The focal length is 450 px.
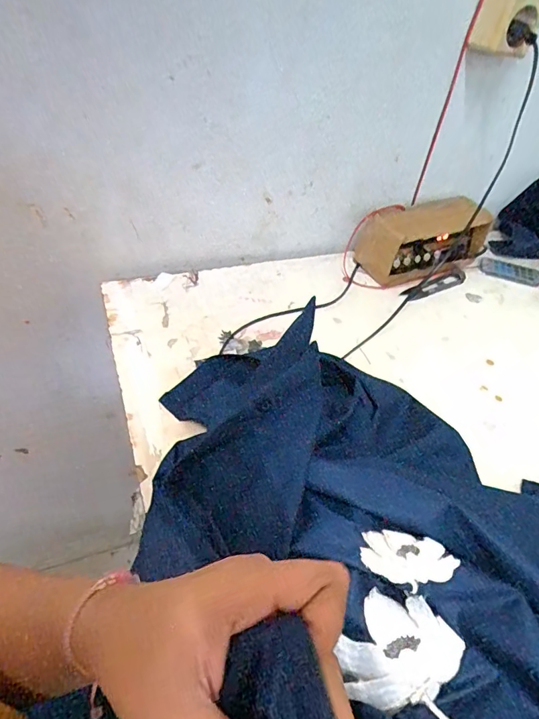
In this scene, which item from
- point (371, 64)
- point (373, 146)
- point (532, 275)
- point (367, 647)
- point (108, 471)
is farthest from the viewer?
point (108, 471)

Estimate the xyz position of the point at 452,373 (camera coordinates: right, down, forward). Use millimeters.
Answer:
(214, 16, 532)

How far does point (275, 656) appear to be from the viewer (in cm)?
17.0

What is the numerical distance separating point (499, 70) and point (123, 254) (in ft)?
1.74

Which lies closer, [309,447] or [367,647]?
[367,647]

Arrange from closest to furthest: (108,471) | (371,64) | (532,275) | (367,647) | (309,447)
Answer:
1. (367,647)
2. (309,447)
3. (371,64)
4. (532,275)
5. (108,471)

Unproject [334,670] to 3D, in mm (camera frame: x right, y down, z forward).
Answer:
(24, 114, 167)

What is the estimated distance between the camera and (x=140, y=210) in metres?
0.55

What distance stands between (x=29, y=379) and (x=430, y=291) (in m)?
0.59

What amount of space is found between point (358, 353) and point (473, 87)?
1.240 ft

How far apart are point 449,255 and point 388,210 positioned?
0.12 m

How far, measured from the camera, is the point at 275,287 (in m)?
0.61

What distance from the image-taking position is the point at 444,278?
0.65m

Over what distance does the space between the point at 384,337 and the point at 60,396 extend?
0.50 meters

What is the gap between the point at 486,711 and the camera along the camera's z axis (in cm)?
26.3

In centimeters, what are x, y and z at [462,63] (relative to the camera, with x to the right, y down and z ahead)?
(23.5, -36.1, 55.5)

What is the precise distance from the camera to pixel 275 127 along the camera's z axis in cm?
53.9

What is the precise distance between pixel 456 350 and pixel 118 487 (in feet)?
2.16

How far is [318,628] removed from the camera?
16.9 cm

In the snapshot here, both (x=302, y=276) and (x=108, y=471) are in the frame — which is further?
(x=108, y=471)

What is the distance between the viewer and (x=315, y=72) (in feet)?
1.65

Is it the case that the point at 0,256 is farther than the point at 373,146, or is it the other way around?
the point at 373,146

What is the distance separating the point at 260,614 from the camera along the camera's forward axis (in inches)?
6.91
